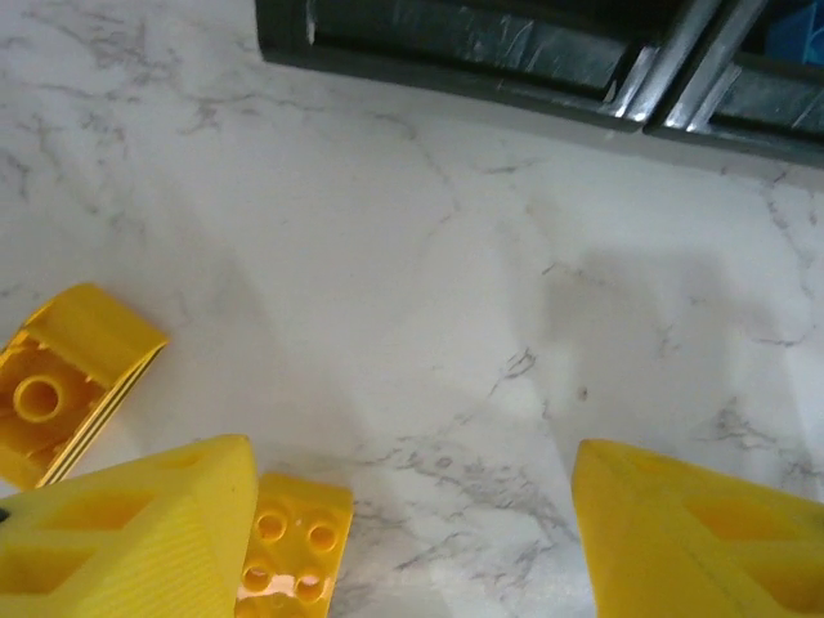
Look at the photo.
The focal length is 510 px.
### In standard image pixel coordinates, would the check x(the tipped yellow brick at <71, 380>) < x(the studs-up yellow brick at <295, 552>) pass?
yes

### From the camera's view, which of the two is not the rightmost: the tipped yellow brick at <71, 380> or the studs-up yellow brick at <295, 552>?
the tipped yellow brick

### Working up from the photo's lower edge, would the studs-up yellow brick at <295, 552> be met sooner than the tipped yellow brick at <71, 380>?
yes

